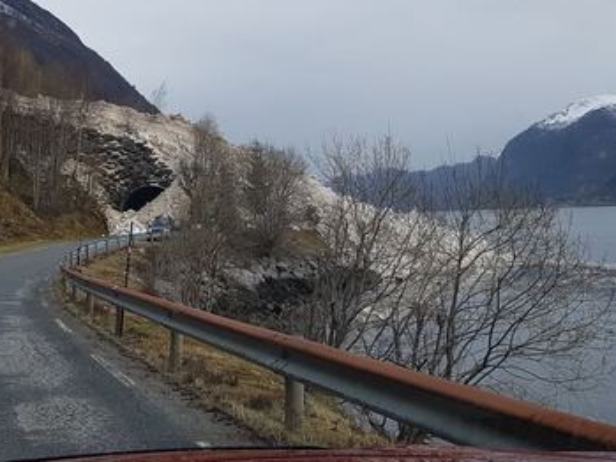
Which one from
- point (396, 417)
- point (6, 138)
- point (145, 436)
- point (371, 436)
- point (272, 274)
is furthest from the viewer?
point (6, 138)

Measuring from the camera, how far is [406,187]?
23.4m

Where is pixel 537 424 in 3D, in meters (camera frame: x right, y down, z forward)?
(1.13, 0.95, 4.83)

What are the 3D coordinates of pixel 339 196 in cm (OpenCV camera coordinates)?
(82, -91, 2459)

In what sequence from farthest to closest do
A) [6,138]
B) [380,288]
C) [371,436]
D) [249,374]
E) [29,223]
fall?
[6,138] > [29,223] > [380,288] > [249,374] > [371,436]

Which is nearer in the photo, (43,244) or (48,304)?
(48,304)

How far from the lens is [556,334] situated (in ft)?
62.4

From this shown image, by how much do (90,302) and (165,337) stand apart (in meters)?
3.58

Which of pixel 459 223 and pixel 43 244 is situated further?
pixel 43 244

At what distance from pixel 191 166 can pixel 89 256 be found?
27369 millimetres

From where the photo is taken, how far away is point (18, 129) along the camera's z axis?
218 ft

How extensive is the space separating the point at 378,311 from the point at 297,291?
1733 centimetres

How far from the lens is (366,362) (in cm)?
638

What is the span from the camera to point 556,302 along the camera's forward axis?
19866mm

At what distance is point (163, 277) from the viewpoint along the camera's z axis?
1294 inches

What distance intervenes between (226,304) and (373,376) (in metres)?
32.5

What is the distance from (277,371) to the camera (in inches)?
305

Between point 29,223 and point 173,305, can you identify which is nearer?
point 173,305

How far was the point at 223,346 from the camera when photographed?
9213 mm

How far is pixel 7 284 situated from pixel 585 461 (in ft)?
72.2

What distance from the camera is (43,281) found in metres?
25.5

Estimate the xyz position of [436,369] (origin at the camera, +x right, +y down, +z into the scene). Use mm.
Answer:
(2685, 2887, 20232)

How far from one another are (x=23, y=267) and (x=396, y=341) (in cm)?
1571
